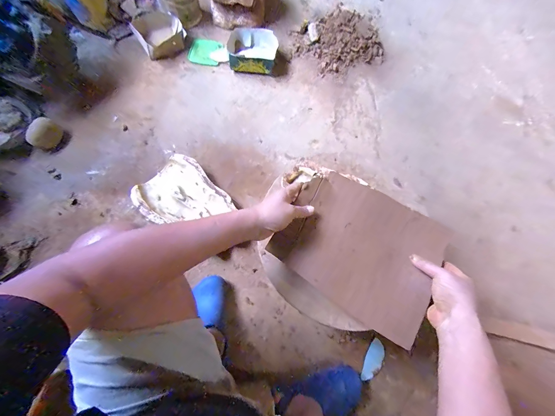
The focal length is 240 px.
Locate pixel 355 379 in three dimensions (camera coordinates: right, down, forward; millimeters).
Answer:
(223, 493, 700)

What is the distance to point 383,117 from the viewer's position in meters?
0.986

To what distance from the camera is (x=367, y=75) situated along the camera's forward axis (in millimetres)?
1074

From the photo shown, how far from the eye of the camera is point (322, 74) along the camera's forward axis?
106.2 cm

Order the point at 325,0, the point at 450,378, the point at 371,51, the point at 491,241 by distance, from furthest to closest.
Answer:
the point at 325,0 → the point at 371,51 → the point at 491,241 → the point at 450,378

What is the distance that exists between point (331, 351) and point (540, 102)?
1.296 m

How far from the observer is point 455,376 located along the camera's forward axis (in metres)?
0.331

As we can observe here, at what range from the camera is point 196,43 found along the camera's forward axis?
107.7 centimetres

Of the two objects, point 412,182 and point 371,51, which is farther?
point 371,51

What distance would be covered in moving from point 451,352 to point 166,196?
80.7 cm

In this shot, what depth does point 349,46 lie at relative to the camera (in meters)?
1.074

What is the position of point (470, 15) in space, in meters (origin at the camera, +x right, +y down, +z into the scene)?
(0.903, -0.901, 1.143)

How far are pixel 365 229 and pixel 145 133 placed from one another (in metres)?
0.823

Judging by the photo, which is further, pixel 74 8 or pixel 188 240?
pixel 74 8

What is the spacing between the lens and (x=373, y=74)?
107.6 cm

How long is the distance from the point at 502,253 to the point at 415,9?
1.185 metres

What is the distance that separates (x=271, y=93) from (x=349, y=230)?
2.477ft

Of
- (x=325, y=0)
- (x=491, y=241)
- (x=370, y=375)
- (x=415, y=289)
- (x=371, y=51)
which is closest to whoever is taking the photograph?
(x=415, y=289)

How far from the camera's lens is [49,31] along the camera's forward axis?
853 mm

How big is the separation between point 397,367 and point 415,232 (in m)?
0.474

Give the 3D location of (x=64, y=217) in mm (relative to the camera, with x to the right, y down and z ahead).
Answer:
(-696, 32, 801)

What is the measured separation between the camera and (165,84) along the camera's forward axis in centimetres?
97.1

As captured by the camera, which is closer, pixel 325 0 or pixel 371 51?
pixel 371 51
